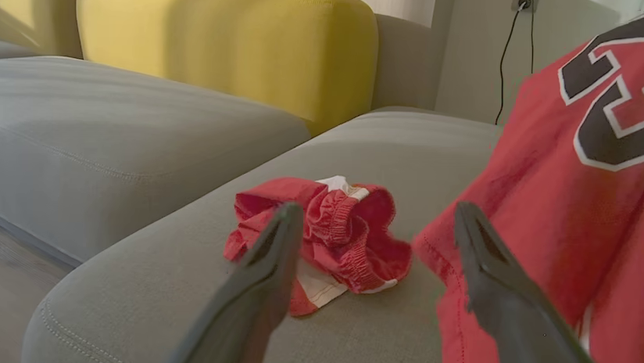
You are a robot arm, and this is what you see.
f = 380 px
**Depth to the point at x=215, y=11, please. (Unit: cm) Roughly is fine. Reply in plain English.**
Its depth is about 121 cm.

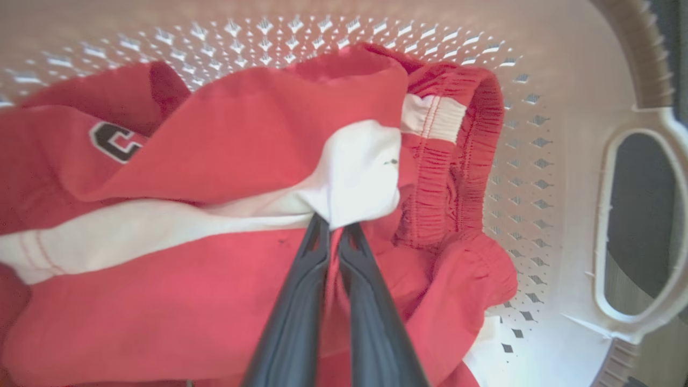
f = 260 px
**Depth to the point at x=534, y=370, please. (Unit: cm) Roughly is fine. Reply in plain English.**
Its depth is about 15 cm.

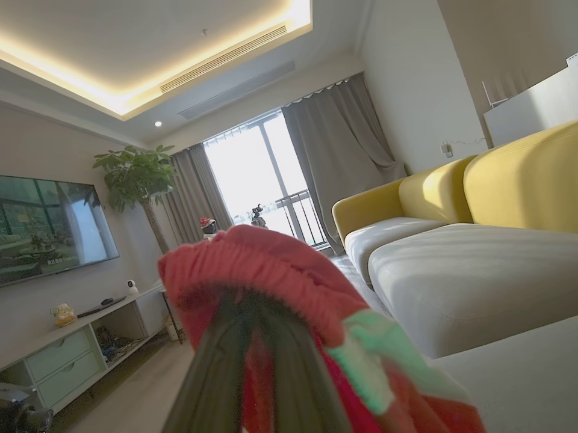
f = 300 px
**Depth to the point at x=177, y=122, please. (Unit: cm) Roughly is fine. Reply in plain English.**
Its depth is about 409 cm.

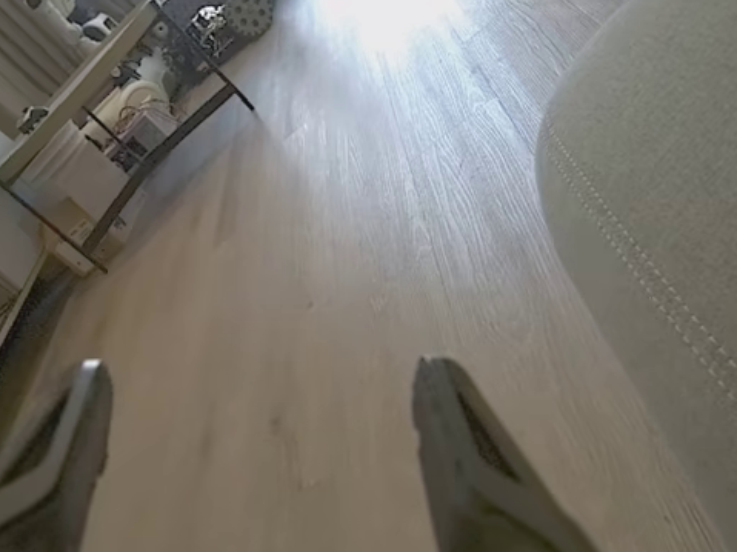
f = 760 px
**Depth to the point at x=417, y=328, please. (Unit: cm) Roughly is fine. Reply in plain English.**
Its depth is about 103 cm.

